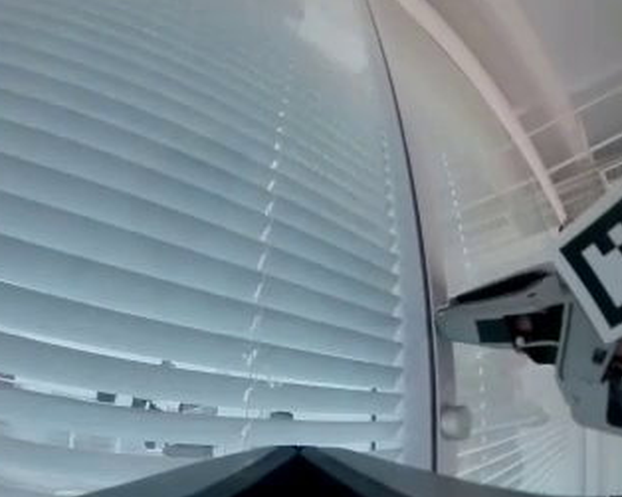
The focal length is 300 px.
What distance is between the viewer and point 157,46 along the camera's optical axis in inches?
8.77

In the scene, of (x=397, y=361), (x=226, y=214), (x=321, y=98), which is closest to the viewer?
(x=226, y=214)

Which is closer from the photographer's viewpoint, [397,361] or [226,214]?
[226,214]

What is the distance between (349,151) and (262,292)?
0.20m

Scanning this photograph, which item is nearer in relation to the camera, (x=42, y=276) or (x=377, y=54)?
(x=42, y=276)

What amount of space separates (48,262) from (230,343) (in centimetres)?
11.3

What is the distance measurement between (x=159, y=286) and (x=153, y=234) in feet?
0.11

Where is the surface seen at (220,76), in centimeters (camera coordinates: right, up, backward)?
(-7.9, 16.0, -25.4)

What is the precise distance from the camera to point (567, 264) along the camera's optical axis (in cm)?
12.9

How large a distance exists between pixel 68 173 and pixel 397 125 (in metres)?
0.41

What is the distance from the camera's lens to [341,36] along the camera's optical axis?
17.90 inches

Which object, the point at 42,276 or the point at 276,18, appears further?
the point at 276,18

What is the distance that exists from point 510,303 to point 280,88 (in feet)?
0.94

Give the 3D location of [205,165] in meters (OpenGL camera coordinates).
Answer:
(-0.076, 0.062, -0.209)

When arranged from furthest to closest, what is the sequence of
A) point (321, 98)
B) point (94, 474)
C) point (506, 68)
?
point (506, 68)
point (321, 98)
point (94, 474)

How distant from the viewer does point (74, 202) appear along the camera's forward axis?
14.3cm

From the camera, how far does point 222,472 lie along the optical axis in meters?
0.07

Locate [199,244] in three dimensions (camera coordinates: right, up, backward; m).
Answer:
(-0.071, 0.004, -0.183)

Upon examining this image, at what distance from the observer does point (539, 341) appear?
0.554 ft

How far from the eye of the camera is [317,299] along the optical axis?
0.23m

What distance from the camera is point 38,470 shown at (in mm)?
83

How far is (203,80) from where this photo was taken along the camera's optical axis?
239 mm

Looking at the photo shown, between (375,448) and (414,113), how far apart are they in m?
0.51
